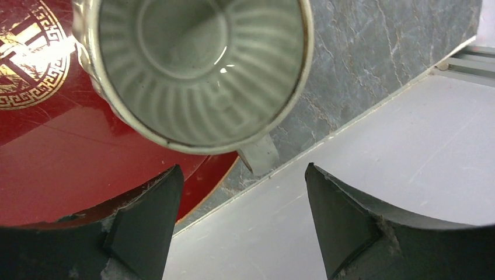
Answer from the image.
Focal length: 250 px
Operator: Is the grey ribbed ceramic mug located at (198, 70) right of the gripper or left of it?
Robot: left
Operator: From this vantage point, how far off is the grey ribbed ceramic mug located at (198, 70) (centimetres)? Just the number.
Robot: 16.7
